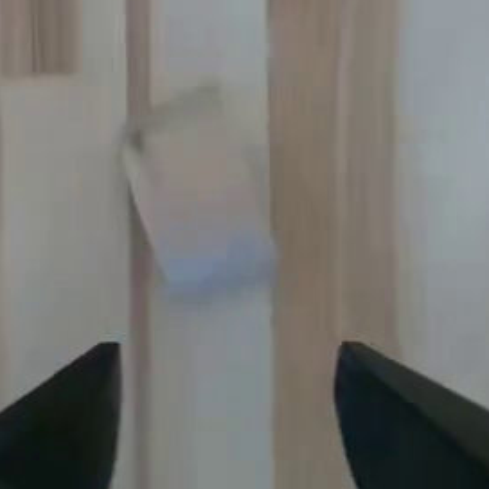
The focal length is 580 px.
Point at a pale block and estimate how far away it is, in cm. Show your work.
Location: (200, 191)
Opposite edges: (169, 104), (226, 289)
Apparent size = sqrt((226 - 169)^2 + (289 - 104)^2) = 194 px
Real size ≈ 6.2 cm
Depth = focal length * real size / apparent size = 580 * 6.2 / 194 = 18.5 cm
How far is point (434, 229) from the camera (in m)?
0.166
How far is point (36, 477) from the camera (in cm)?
6.2
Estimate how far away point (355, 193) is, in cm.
17.1
